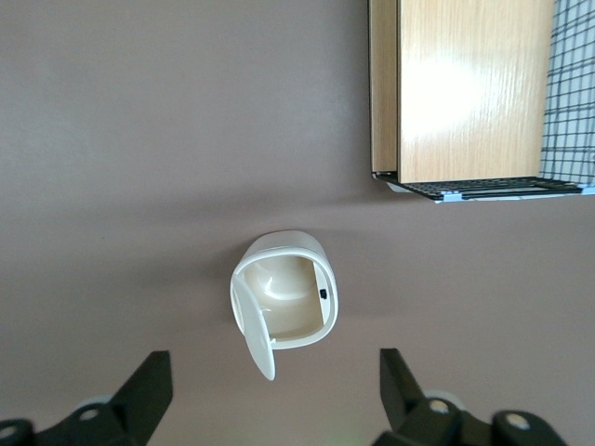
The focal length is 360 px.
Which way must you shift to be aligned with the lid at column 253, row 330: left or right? Left.
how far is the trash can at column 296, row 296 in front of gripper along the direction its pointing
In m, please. 0.359 metres more.
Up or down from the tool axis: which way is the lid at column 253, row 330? It's down in the gripper's frame.
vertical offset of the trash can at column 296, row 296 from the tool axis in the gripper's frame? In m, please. Move the gripper 0.100 metres down.
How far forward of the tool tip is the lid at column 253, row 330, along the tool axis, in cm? 25.8 centimetres more.
